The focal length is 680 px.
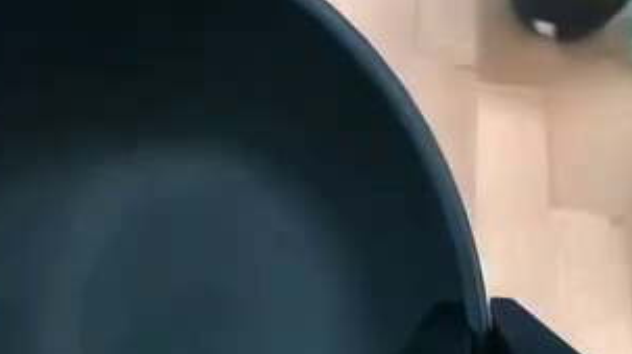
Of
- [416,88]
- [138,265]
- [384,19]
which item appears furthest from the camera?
[384,19]

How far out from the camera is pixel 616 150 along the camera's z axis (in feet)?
1.458

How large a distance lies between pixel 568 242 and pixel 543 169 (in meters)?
0.056

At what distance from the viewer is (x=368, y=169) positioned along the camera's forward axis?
130 mm

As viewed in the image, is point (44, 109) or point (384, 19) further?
point (384, 19)

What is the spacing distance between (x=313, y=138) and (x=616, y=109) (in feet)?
1.298

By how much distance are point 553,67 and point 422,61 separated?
0.324 feet

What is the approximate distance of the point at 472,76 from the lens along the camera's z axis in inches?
19.00

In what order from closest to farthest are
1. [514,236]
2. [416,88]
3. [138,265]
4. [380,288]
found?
[380,288]
[138,265]
[514,236]
[416,88]

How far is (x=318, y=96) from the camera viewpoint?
0.428 ft

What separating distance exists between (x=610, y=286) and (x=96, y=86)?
0.338m

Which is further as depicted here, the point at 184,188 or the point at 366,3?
the point at 366,3

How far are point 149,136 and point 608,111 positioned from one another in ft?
1.306

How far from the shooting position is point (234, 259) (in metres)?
0.152

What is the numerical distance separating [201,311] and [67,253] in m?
0.033

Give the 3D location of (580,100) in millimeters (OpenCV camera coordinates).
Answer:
(192, -56, 470)

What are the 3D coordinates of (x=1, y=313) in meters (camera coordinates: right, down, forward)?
(-0.068, 0.030, 0.157)

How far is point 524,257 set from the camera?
0.398 meters

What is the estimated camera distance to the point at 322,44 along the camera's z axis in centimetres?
11.7

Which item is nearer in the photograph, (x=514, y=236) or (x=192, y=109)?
(x=192, y=109)

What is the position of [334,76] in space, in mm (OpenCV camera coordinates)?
(4, -18, 124)

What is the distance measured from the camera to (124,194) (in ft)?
0.515

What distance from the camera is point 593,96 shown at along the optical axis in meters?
0.472
